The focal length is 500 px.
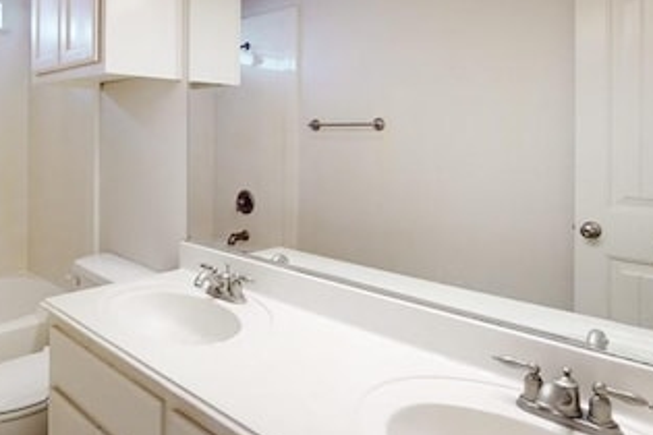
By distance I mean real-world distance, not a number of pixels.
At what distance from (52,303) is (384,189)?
3.32 ft

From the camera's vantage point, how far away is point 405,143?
141 centimetres

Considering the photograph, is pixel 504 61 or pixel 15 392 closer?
pixel 504 61

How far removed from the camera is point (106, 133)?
7.00 feet

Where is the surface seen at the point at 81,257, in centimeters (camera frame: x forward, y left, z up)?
(229, 120, -20)

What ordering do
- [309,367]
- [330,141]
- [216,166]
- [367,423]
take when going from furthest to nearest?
[216,166] → [330,141] → [309,367] → [367,423]

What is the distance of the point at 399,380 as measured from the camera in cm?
113

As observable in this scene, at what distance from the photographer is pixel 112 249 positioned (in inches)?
86.1

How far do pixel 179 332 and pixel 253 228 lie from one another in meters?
0.42

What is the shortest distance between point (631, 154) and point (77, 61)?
64.1 inches

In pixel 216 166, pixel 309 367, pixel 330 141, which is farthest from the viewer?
pixel 216 166

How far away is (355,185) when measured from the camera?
152cm

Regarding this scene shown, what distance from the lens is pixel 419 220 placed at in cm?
142

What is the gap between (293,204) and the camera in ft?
5.43

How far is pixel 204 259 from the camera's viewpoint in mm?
1794

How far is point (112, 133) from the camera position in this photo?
6.89ft

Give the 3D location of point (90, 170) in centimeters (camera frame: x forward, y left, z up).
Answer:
(223, 115, 22)

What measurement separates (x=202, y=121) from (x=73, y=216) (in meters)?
1.11

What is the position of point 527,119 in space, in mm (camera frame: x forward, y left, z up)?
(1244, -440, 241)

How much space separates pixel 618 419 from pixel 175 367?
820 mm

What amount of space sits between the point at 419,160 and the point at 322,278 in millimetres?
424

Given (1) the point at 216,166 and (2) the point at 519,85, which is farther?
(1) the point at 216,166

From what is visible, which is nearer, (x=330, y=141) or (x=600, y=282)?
(x=600, y=282)
